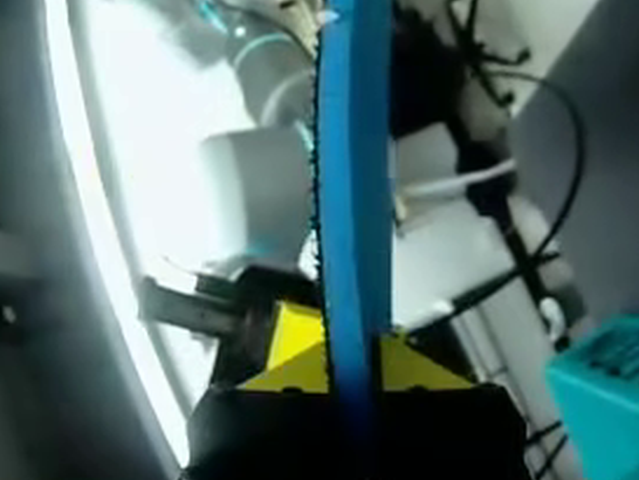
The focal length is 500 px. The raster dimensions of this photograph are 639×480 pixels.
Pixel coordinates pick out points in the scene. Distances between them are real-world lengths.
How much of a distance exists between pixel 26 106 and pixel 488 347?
11.640ft

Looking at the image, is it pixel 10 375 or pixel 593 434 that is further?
pixel 10 375

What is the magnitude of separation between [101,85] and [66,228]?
1.159 meters

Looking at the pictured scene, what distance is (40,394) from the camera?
9.163 feet

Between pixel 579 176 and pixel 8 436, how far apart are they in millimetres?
3014

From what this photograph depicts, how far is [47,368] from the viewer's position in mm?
2901

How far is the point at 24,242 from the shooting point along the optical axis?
2.839 metres

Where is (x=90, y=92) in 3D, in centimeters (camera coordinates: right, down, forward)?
(-178.0, -105.4, 337.8)

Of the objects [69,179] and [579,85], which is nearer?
[579,85]

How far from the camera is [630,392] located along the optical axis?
44.2 cm

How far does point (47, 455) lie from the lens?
2.558 meters

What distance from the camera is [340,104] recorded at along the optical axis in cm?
8.3

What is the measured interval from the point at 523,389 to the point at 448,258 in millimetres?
1020

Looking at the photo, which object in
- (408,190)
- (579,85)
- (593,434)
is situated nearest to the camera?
(579,85)

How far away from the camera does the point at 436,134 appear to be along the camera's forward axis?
3.120 meters

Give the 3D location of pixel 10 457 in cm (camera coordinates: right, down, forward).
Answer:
(-175.0, 131.1, 222.0)

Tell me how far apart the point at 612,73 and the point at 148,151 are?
128.91 inches

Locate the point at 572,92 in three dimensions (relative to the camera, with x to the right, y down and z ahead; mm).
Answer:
(325, -182, 555)

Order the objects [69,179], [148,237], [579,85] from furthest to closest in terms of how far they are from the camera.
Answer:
[148,237], [69,179], [579,85]

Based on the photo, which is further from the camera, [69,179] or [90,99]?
[90,99]

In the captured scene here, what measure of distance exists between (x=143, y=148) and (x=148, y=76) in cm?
55.4

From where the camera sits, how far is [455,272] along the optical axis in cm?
303.4

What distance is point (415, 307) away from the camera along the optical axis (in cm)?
303.5
